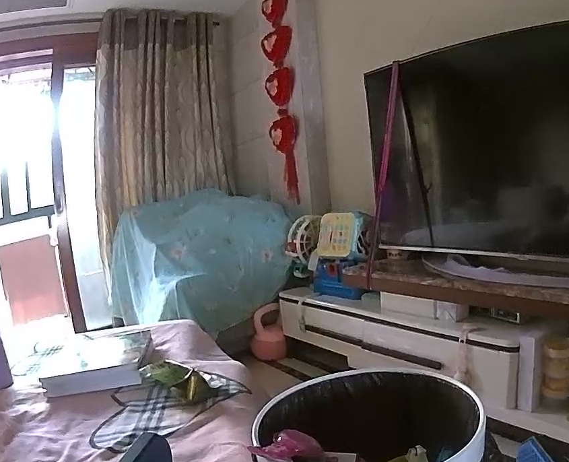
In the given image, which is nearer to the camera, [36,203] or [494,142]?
[494,142]

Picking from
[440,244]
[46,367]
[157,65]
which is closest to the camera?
[46,367]

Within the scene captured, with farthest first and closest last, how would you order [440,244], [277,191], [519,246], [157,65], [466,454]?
[157,65], [277,191], [440,244], [519,246], [466,454]

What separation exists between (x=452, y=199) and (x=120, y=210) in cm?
196.5

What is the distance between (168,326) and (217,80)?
2.433 metres

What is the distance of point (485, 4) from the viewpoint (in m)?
1.239

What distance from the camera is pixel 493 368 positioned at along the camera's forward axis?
956 millimetres

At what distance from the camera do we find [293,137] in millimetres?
2098

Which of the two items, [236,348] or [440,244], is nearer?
[440,244]

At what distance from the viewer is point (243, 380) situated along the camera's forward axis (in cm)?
48.7

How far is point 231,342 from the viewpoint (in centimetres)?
184.3

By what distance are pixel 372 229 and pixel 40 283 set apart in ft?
10.298

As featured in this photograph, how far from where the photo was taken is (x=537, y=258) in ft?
3.432

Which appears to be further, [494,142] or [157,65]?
[157,65]

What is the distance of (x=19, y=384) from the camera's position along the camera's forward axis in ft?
1.760

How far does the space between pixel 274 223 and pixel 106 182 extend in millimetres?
1181

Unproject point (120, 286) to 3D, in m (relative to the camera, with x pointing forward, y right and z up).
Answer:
(2.281, -0.965, -0.285)

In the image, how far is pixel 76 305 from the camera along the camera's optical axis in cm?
247.8

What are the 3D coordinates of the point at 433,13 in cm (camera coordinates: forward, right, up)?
(143.6, 54.8, 91.0)

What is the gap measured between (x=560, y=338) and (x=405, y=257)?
2.376ft

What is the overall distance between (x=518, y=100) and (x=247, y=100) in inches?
76.62

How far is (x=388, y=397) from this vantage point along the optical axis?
0.396 m

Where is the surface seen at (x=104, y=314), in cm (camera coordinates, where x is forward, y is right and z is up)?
(254.3, -120.8, -49.6)
